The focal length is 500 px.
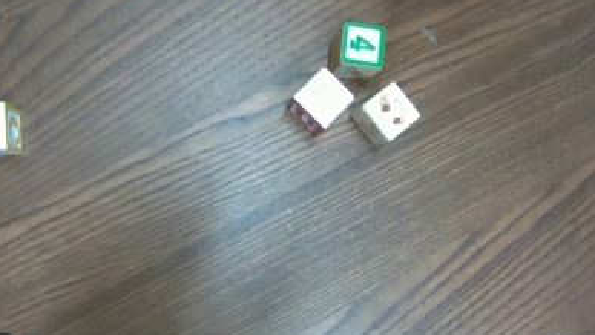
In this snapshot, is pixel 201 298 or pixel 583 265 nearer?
pixel 201 298

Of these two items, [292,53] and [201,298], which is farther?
[292,53]

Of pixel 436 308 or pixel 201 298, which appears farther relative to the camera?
pixel 436 308

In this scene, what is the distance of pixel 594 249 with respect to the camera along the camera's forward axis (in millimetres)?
396

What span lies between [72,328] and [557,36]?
42.1 centimetres

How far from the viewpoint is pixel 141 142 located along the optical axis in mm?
338

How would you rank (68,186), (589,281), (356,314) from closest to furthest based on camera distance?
(68,186) < (356,314) < (589,281)

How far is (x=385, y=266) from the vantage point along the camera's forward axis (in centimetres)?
36.3

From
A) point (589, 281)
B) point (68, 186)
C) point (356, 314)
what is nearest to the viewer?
point (68, 186)

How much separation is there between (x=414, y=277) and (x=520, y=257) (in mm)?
86

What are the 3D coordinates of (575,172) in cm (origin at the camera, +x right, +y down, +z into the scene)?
(21.6, 0.5, 40.0)

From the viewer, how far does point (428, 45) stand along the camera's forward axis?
1.266ft

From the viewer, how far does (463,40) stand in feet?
1.286

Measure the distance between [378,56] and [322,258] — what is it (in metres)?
0.145

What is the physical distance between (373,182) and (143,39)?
0.631 feet

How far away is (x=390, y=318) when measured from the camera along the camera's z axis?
0.361 meters

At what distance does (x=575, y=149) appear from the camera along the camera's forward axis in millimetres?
401

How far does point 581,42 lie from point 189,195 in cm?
33.0

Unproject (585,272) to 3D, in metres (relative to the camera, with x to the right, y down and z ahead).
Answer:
(0.222, 0.082, 0.393)

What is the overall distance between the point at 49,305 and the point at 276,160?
0.182 meters

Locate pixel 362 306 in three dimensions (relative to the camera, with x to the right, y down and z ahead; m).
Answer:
(0.046, 0.100, 0.357)

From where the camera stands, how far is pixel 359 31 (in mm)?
343

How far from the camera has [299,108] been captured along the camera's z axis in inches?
13.36
